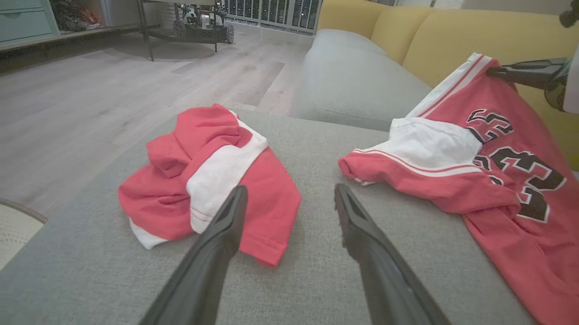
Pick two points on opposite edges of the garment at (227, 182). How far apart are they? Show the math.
Actual size: about 16.4 cm
Edge pixels: (138, 170), (299, 193)
Apparent size = sqrt((299 - 138)^2 + (193 - 170)^2) = 163 px
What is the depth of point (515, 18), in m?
0.674
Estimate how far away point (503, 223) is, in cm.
22.0
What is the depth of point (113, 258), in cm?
17.6
